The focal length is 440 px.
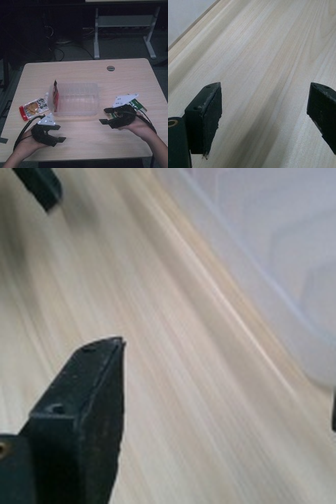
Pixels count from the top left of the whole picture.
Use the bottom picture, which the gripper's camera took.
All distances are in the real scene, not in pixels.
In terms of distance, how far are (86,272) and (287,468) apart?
0.161 meters

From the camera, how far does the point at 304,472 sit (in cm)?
18.7

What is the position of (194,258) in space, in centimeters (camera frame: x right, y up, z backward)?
(1.6, 4.7, -26.7)

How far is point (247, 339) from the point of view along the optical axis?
0.752ft

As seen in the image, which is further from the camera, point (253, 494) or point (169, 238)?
point (169, 238)

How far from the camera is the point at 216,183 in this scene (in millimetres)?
285

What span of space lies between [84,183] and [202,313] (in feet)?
0.492

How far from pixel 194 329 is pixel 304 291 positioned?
6.5cm

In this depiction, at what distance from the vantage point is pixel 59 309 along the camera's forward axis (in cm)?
25.6

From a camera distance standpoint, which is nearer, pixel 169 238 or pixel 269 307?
pixel 269 307

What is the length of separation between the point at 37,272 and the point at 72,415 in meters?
0.221

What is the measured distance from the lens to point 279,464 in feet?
0.624

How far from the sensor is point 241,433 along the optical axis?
0.201 m

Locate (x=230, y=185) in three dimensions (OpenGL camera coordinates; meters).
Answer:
(0.041, 0.098, -0.285)

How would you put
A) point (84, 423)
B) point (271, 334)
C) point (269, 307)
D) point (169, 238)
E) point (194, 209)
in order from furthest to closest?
point (169, 238) → point (194, 209) → point (271, 334) → point (269, 307) → point (84, 423)

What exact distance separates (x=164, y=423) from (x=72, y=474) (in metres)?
0.139

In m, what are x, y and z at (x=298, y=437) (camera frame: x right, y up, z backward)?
(0.059, -0.046, -0.196)

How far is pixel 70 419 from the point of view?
0.229ft

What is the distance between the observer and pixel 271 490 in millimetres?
185

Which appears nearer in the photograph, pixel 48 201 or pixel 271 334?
pixel 271 334

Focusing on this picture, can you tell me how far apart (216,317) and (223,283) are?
0.025 m

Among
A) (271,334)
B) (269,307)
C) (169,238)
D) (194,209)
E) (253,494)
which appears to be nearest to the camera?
(253,494)

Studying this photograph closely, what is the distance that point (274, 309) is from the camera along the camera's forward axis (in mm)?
203
